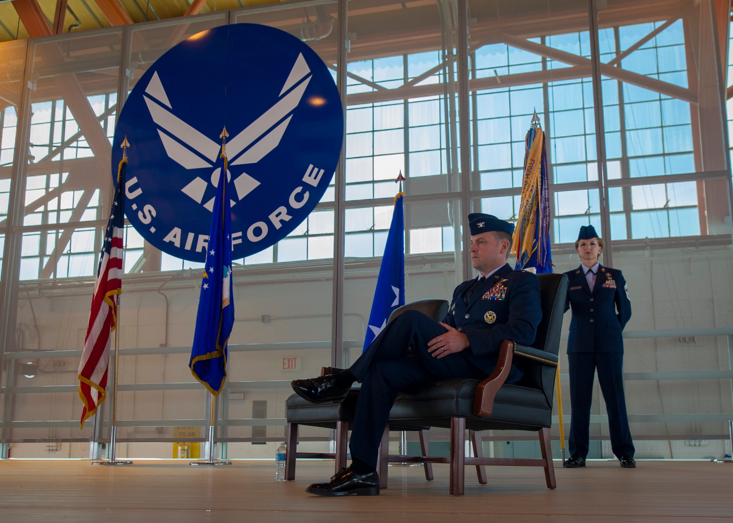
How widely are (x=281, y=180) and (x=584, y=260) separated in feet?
9.41

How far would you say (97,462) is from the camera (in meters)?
4.96

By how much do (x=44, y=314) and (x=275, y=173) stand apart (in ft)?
8.37

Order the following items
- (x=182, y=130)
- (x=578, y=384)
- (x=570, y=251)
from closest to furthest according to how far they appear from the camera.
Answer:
(x=578, y=384)
(x=570, y=251)
(x=182, y=130)

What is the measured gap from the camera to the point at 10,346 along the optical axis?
20.7 ft

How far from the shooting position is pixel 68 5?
7.55m

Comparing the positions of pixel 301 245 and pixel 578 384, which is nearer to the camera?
pixel 578 384

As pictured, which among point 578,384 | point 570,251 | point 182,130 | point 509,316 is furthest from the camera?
point 182,130

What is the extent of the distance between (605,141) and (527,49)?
3.59 ft

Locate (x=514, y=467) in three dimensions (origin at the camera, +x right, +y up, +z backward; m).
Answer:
(0.90, -1.26, -4.11)

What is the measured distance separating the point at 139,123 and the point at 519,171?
11.8 ft

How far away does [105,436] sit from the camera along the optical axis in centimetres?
580

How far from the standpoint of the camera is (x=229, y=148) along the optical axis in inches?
246

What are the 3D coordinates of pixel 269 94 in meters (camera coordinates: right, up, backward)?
(-0.90, 1.56, -6.31)

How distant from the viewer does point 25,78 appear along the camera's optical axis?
275 inches

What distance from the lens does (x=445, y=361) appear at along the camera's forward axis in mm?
2322

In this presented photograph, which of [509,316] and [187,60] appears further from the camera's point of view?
[187,60]

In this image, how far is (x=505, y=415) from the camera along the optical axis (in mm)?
2291

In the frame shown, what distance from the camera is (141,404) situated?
19.0ft

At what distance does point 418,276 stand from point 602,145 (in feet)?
6.06

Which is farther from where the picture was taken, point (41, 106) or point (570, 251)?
point (41, 106)

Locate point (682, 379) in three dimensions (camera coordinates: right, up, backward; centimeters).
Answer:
(234, -88, -500)

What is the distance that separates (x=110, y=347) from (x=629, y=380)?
4075 mm
